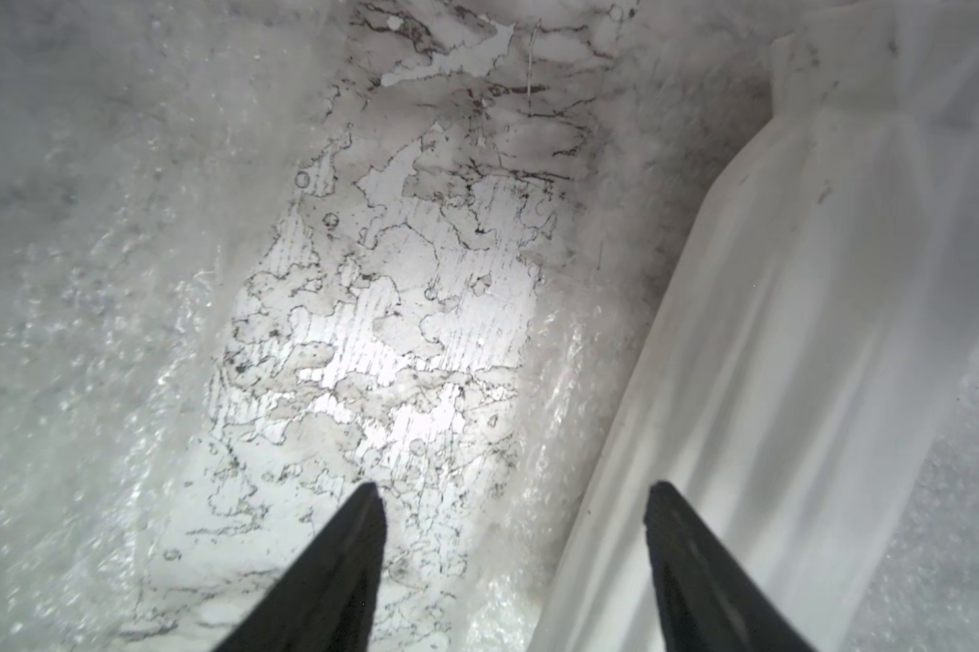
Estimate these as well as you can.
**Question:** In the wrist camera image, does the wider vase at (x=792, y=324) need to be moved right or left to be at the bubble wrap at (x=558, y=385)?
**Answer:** left

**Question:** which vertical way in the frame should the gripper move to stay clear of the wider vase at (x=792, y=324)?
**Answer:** down

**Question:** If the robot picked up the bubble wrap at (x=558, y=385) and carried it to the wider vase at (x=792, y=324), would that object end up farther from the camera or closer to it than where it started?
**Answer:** closer

